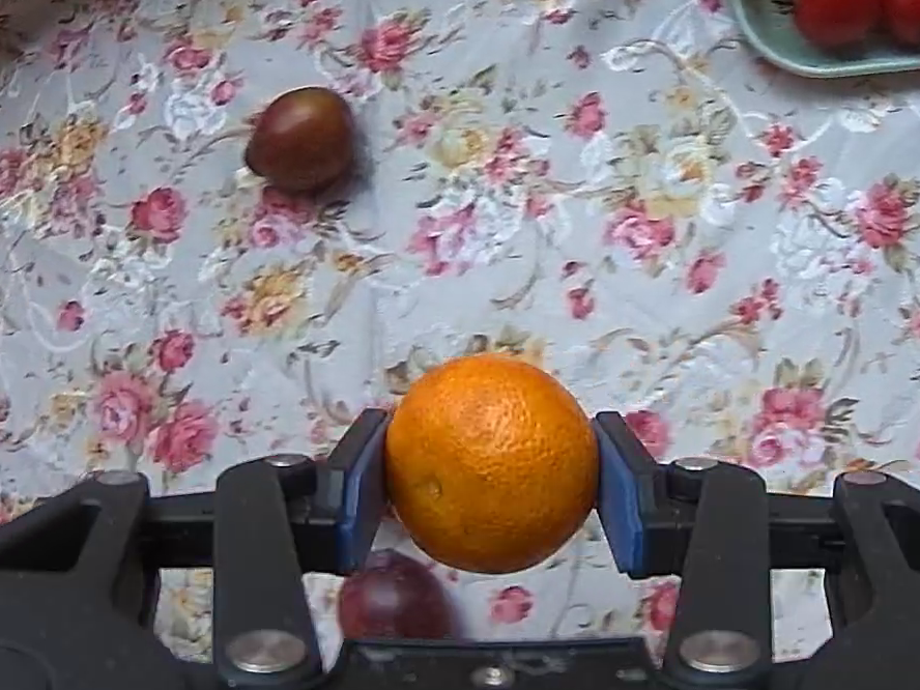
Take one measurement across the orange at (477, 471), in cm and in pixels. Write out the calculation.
Real span ≈ 3.3 cm
Opposite edges: (402, 523), (576, 403)
Span in the image = √((576 − 402)² + (523 − 403)²) = 211 px
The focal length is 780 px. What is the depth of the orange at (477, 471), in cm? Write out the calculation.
Distance from the camera = focal length × real span / span in the image = 780 × 3.3 / 211 = 12.2 cm
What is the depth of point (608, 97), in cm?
26.5
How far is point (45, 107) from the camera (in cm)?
29.8
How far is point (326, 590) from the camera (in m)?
0.23
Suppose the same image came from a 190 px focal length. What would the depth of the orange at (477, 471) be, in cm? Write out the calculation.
Distance from the camera = focal length × real span / span in the image = 190 × 3.3 / 211 = 3.0 cm
